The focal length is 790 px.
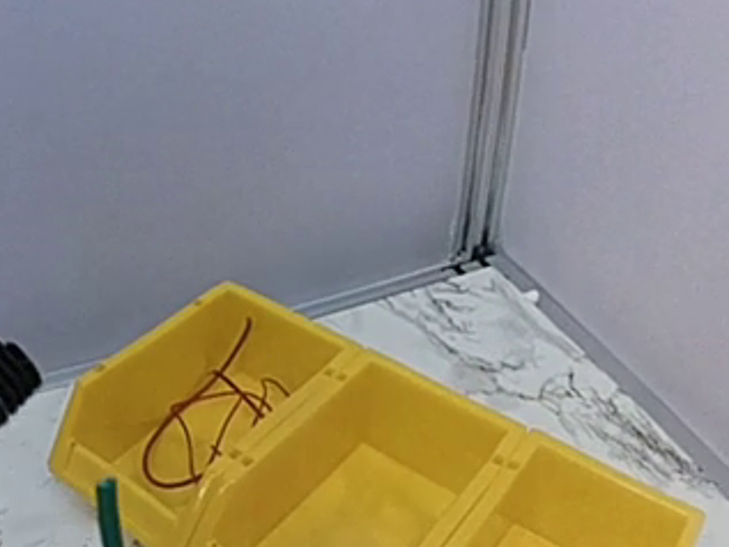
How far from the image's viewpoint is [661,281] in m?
0.60

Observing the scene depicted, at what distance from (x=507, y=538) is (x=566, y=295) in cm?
27.7

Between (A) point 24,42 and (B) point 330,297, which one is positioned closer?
(A) point 24,42

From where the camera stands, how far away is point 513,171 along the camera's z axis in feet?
2.42

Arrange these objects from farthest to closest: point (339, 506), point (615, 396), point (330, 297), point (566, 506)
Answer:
point (330, 297) → point (615, 396) → point (339, 506) → point (566, 506)

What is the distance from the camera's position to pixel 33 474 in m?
0.50

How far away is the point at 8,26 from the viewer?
48.0 centimetres

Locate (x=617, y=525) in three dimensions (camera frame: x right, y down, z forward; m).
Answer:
(0.155, 0.149, 0.447)

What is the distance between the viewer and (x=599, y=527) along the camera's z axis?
45.6 centimetres

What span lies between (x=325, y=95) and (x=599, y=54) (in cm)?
22.6

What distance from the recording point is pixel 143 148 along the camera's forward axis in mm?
581

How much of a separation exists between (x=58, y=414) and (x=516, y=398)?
34.4cm

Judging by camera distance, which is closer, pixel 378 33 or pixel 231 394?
pixel 231 394

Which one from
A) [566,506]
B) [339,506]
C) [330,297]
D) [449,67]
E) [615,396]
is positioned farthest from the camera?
[330,297]

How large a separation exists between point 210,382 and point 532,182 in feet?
1.13

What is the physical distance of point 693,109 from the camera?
531 mm

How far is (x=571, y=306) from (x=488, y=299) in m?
0.08

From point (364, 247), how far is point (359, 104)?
145 mm

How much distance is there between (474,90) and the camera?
72.0 cm

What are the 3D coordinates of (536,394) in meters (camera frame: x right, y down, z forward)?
(0.135, 0.093, 0.606)

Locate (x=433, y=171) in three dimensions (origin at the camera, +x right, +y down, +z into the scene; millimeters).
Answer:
(66, -95, 744)

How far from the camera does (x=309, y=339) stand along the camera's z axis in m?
0.53

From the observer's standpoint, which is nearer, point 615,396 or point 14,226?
point 14,226
